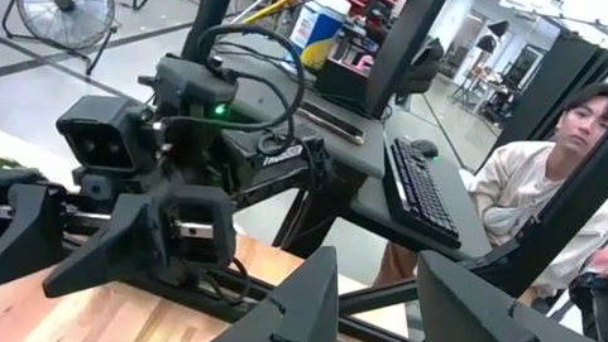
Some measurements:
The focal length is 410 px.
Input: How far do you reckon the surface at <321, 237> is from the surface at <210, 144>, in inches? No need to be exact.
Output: Roughly 20 in.
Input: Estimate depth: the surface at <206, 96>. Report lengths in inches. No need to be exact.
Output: Looks like 14 in.
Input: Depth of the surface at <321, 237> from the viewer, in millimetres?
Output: The camera is 850 mm from the surface at <321, 237>.
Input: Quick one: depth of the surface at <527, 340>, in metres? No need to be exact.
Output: The surface at <527, 340> sits about 0.06 m away.
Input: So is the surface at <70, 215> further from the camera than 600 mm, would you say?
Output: No.
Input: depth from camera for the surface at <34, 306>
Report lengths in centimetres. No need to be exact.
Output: That's 44 cm.
